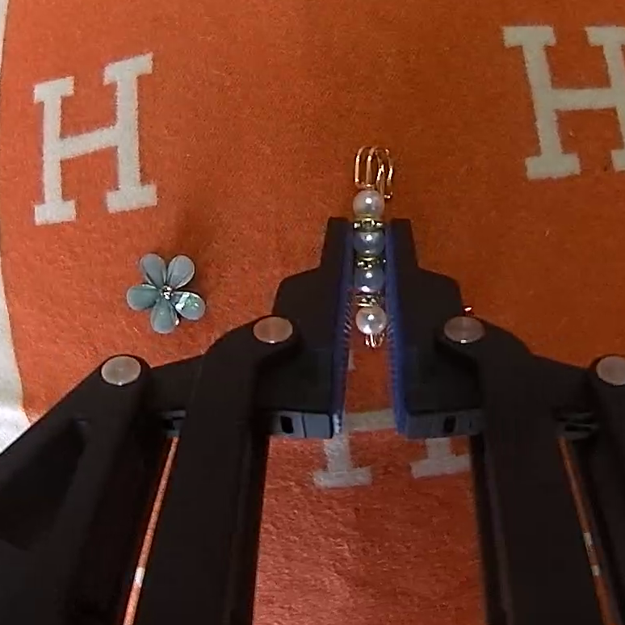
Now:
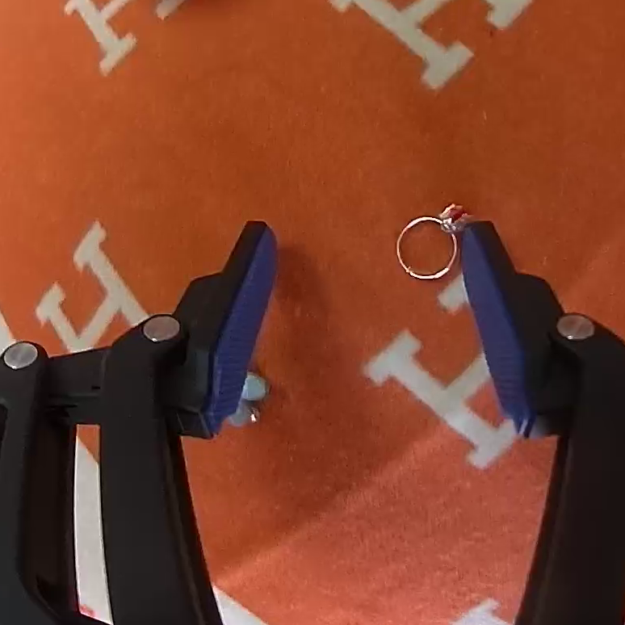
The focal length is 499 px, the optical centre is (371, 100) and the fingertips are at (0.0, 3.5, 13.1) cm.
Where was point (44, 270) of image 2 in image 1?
[70, 57]
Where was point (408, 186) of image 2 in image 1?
[445, 242]
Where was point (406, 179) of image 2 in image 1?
[448, 235]
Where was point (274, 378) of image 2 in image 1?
[212, 307]
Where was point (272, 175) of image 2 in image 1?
[341, 142]
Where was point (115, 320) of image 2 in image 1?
[104, 152]
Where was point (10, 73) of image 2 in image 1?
out of view
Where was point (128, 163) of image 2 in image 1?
[218, 24]
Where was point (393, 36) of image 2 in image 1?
[531, 104]
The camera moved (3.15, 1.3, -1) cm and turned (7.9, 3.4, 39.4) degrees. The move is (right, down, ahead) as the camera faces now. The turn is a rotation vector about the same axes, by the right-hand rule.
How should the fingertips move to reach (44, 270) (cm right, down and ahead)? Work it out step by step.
Match in image 1: (70, 57)
Lens distortion: too large to triangulate
Depth ≈ 15.4 cm
Right of the camera ≈ -12.6 cm
Down from the camera ≈ 6.6 cm
From the fingertips = (right, down, depth) − fingertips = (-12.6, 6.6, 15.4) − (0.0, 3.5, 13.1) = (-12.6, 3.1, 2.3) cm
Is that point where the fingertips would close? no
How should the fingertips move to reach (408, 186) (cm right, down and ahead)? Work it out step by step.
Match in image 1: (445, 242)
Lens distortion: small
Corrected for the turn = (445, 242) rotated by (-7.9, -3.4, -39.4) degrees = (518, 239)
Disparity in x = 518 − 408 = 110 px
Pixels from centre = 518 − 371 = 147 px
Depth = (focal length × move right − pixels from centre × move ahead) ÷ disparity = (499 × 3.15 − 147 × (-1)) ÷ 110 = (1571.85 − (-147)) ÷ 110 = 1718.85 ÷ 110 = 15.6 cm
Right of the camera = (x − centre x) × depth ÷ focal length = (408 − 371) × 15.6 ÷ 499 = 1.2 cm
Down from the camera = (y − centre y) × depth ÷ focal length = (186 − 100) × 15.6 ÷ 499 = 2.7 cm
From the fingertips = (right, down, depth) − fingertips = (1.2, 2.7, 15.6) − (0.0, 3.5, 13.1) = (1.2, -0.8, 2.5) cm
Is that point where the fingertips would close? no
